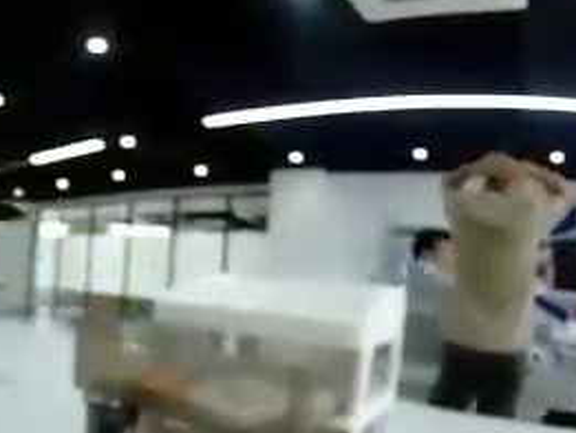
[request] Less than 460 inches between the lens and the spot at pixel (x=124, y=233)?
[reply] yes
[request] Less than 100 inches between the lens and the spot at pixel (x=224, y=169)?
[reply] no
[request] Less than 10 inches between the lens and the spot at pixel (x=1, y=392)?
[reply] no
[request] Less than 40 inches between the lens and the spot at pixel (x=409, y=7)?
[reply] no
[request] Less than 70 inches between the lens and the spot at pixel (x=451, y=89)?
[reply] no
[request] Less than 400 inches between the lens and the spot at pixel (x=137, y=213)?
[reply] yes
